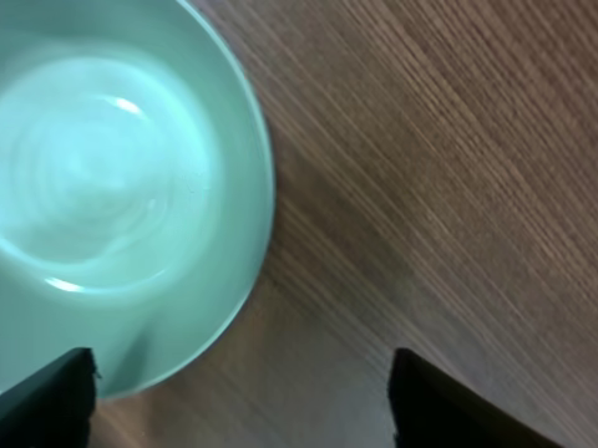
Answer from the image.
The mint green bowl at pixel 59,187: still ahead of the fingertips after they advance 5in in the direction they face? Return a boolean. false
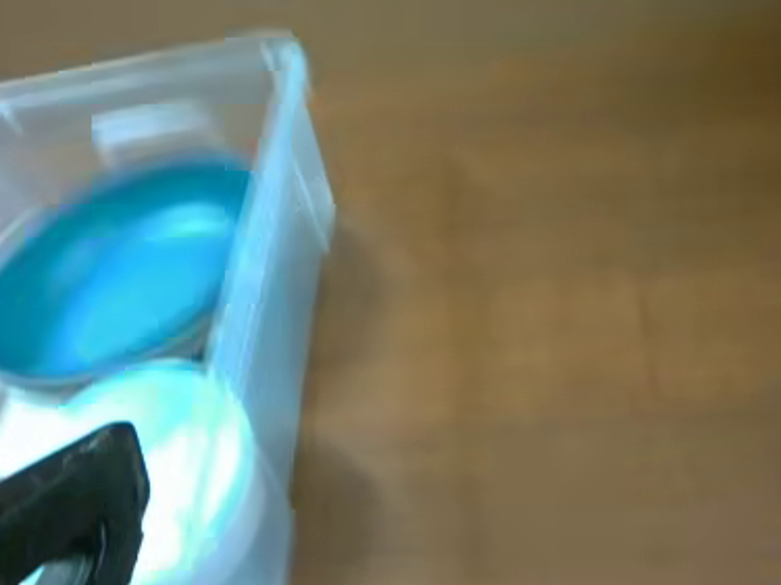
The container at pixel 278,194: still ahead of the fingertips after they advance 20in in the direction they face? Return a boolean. false
